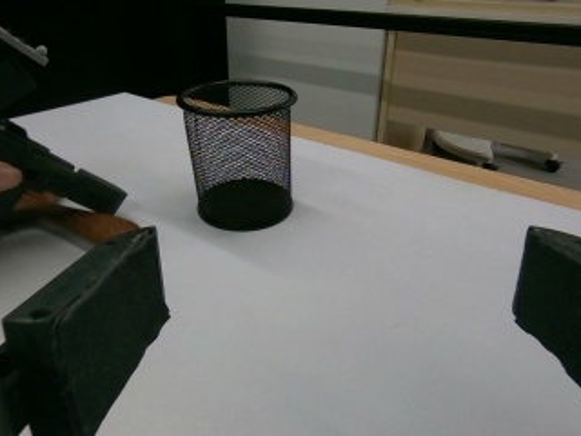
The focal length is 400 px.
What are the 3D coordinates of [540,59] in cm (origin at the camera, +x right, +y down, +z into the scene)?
(74.2, -47.2, 114.0)

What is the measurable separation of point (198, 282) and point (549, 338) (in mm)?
217

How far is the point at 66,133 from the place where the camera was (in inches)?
20.12

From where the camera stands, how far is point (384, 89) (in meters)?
1.43

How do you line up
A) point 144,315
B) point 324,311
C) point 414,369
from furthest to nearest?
point 324,311, point 414,369, point 144,315

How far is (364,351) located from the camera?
21.7 centimetres

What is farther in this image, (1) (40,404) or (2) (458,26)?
(2) (458,26)

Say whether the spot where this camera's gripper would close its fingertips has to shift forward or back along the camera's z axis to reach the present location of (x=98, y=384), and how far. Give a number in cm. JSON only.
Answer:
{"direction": "back", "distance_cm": 4.1}

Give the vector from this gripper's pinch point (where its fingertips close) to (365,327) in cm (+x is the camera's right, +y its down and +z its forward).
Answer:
(3.2, 5.6, 11.9)

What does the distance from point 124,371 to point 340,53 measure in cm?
153.4

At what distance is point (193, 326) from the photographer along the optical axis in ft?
0.76

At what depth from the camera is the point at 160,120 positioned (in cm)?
55.2

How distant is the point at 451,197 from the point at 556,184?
1.67 meters

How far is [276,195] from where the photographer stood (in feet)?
1.04

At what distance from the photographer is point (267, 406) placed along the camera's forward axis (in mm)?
189

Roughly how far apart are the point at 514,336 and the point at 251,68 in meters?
1.68

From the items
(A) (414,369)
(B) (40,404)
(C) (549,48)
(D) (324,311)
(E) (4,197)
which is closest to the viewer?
(B) (40,404)

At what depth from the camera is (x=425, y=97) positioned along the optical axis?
1.38 metres

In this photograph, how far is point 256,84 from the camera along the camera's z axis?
0.33 meters

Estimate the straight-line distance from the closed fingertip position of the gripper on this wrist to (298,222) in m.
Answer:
0.22

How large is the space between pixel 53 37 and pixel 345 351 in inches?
57.96

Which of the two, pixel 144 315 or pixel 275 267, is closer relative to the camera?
pixel 144 315

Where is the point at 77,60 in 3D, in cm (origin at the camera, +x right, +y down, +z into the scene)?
(-72.4, -53.3, 135.4)

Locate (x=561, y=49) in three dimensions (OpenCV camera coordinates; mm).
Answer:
(780, -483, 1100)

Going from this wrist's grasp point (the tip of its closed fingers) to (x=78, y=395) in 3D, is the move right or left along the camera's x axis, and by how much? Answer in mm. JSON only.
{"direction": "left", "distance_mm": 47}

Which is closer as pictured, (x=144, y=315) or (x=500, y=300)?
(x=144, y=315)

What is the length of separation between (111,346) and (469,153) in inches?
75.93
